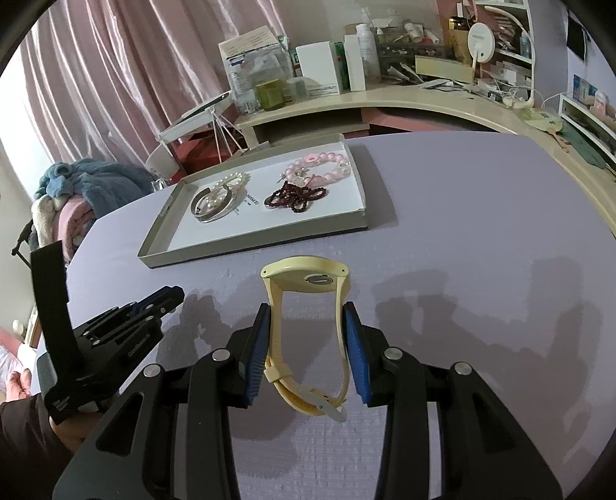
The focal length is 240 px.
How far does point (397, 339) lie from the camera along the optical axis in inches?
6.30

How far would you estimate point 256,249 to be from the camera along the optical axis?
25.4 centimetres

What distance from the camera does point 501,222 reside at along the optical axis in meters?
0.194

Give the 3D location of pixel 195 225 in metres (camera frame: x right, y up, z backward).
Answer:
(-0.163, 0.036, -0.318)

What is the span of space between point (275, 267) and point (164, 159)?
0.717 m

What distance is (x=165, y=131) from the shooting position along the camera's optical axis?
1.914 feet

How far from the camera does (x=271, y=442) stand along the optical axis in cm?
12.9

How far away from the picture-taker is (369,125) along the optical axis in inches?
25.53

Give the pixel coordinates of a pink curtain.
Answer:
[96,77]

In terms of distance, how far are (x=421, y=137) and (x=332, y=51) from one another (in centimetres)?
46.7

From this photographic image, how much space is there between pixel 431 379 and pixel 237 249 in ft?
0.747

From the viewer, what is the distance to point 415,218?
22.9 cm

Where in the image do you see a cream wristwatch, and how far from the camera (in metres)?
(308, 275), 0.129 metres

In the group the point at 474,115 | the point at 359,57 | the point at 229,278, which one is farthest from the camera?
the point at 359,57

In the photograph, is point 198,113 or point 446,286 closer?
point 446,286

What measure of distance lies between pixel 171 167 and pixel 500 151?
85.4 cm

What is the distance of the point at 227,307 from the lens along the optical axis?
0.705 feet

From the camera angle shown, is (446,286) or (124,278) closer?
(446,286)

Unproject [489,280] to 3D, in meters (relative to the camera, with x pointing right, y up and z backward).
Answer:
(0.160, -0.027, -0.163)
